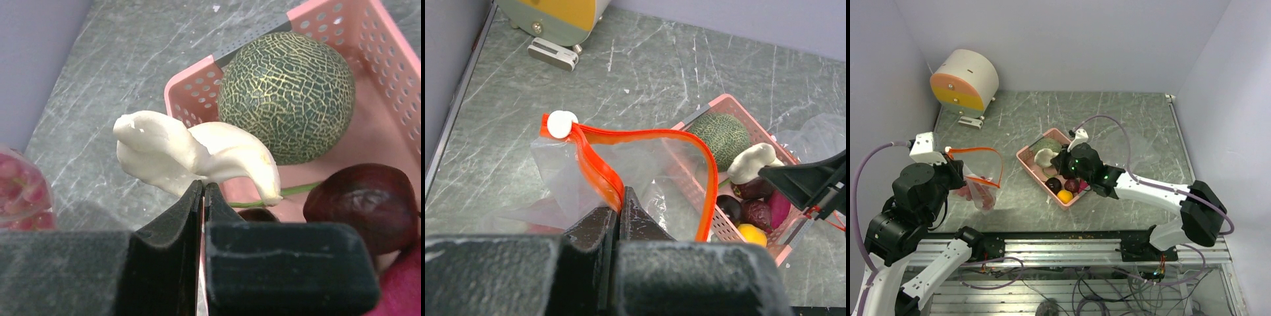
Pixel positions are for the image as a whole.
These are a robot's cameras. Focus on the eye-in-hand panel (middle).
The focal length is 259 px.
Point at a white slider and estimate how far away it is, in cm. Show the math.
Location: (562, 122)
Edge pixels: (546, 124), (572, 124)
Size in pixels = 572 − 546 = 26 px
Physical size ≈ 1.5 cm
Depth = focal length × physical size ÷ size in pixels = 259 × 1.5 ÷ 26 = 14.9 cm
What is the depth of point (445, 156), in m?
0.453
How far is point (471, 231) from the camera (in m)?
0.420
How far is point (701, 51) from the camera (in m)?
0.700
